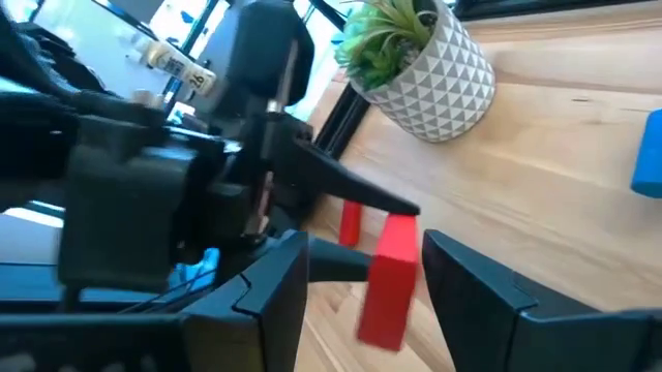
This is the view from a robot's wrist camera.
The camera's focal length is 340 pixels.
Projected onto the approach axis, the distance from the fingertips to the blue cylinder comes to 134 mm.
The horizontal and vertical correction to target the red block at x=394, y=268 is 7 mm to the right and 2 mm down.
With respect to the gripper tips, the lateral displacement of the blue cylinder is 217 mm to the right.
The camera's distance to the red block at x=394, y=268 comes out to 100 mm.
